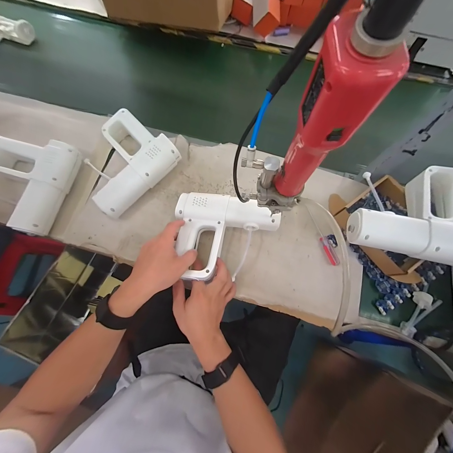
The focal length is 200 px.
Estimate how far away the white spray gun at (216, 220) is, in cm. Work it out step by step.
Edge pixels: (174, 215), (281, 215)
True size ≈ 21.1 cm
Size in pixels = 281 - 174 = 107 px
Distance from the camera = focal length × true size / size in pixels = 200 × 21.1 / 107 = 39.4 cm
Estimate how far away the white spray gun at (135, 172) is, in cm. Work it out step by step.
Edge pixels: (164, 134), (95, 204)
True size ≈ 22.8 cm
Size in pixels = √((164 - 95)² + (204 - 134)²) = 98 px
Distance from the camera = focal length × true size / size in pixels = 200 × 22.8 / 98 = 46.5 cm
